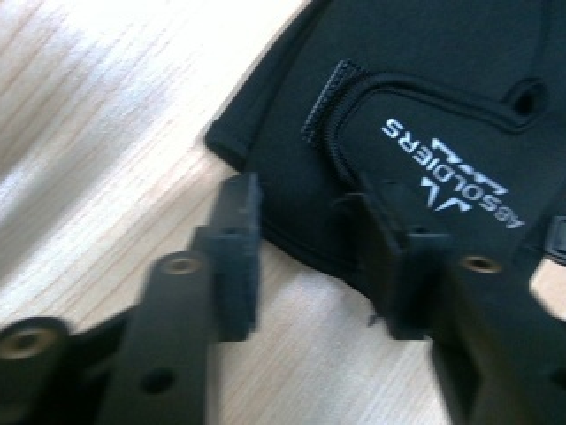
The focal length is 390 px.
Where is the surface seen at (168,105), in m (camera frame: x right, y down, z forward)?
(-0.033, -0.031, 0.110)

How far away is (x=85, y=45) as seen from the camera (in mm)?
104

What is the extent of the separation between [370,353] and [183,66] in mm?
107

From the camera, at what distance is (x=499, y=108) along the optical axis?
112 millimetres

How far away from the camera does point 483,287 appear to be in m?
0.07

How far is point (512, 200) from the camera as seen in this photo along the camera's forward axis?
0.375ft

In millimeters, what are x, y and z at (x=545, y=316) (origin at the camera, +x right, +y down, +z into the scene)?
(42, 17, 61)

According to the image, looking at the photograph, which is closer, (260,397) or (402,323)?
(402,323)

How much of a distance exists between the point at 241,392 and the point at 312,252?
48mm

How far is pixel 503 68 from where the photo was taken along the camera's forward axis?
0.375 feet

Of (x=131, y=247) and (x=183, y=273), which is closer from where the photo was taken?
(x=183, y=273)

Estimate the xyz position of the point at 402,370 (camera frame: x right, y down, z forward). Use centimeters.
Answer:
(4.0, 5.3, 12.9)

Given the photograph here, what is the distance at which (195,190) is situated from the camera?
0.11 meters

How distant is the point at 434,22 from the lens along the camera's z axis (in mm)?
108

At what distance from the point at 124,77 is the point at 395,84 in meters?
0.07

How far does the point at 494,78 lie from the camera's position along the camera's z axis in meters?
0.11

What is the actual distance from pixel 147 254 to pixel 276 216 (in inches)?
1.49

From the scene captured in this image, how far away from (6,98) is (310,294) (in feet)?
0.33

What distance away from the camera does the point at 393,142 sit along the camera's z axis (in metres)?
0.10

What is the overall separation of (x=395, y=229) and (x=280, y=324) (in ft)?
0.17
